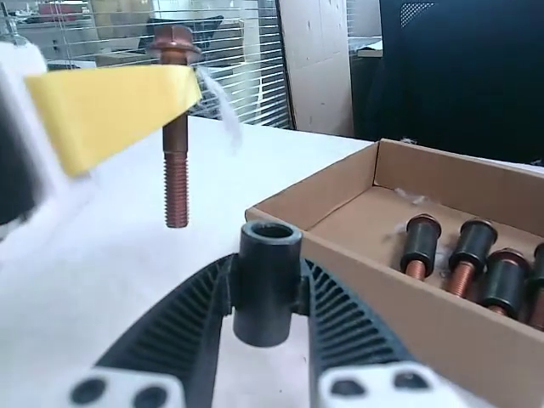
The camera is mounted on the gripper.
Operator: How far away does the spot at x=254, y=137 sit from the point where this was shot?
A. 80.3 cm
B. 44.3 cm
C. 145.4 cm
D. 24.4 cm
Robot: B
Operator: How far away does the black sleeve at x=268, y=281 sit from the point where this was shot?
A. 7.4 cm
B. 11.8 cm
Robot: B
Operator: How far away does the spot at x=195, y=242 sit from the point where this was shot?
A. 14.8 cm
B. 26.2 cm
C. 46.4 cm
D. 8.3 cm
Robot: B
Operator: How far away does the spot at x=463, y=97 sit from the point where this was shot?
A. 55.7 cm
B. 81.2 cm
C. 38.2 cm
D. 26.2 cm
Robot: A
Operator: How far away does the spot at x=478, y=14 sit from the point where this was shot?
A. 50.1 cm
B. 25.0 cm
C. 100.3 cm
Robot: A
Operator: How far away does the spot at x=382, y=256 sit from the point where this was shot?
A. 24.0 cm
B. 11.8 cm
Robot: A
